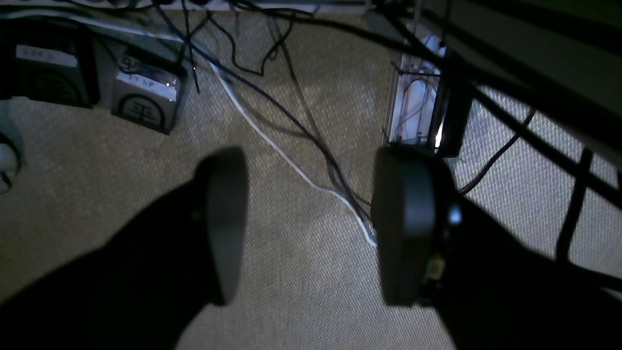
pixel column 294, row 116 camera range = 66.6 centimeters.
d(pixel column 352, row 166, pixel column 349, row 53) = 20.7 centimeters.
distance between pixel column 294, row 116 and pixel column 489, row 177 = 39.3 centimeters.
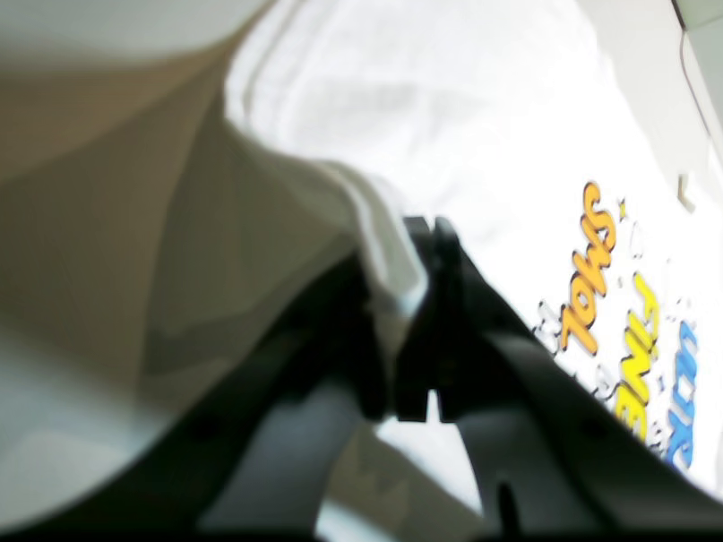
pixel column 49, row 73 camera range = 15.9 centimeters.
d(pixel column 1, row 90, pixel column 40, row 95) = 1.0 centimeters.
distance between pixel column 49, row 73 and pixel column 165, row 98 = 3.4 centimeters.
